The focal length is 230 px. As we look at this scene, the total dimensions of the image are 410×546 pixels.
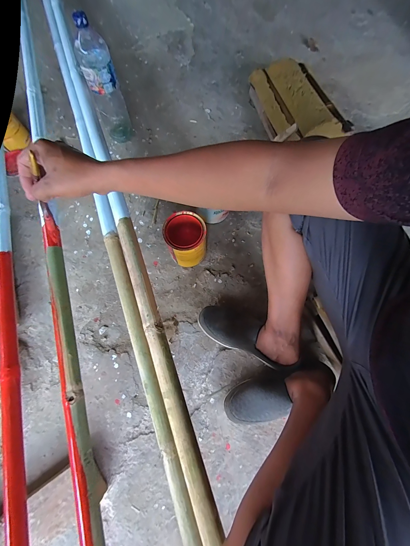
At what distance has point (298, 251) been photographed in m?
0.44

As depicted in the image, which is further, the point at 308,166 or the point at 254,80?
the point at 254,80

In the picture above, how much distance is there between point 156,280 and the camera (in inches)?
26.52

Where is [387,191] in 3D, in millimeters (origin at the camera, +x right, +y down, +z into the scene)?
(155, -69, 195)

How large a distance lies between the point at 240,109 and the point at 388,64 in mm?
665

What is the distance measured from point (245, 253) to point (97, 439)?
617mm

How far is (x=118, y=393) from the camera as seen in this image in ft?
1.91

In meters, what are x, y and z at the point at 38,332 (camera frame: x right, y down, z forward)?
(-0.439, 0.158, 0.606)

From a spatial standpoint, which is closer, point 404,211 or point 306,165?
point 404,211

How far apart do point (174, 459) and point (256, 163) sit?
0.46 m

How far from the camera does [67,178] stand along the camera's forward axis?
12.48 inches

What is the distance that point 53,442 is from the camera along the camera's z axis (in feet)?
1.80

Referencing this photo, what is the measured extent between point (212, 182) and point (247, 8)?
1.22m

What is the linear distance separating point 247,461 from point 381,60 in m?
1.48

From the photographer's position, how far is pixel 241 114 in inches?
32.52

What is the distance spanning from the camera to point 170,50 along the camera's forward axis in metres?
0.95

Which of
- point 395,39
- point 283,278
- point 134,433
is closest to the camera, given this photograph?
point 283,278

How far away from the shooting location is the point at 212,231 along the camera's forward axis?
2.319 feet

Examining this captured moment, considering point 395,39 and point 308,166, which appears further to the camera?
point 395,39

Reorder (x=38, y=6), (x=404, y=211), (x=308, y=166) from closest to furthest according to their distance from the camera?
(x=404, y=211) < (x=308, y=166) < (x=38, y=6)

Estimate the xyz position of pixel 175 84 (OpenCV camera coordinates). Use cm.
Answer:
(-11.4, -72.3, 88.4)

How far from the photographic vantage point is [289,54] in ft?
3.08

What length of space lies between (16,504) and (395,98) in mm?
1489
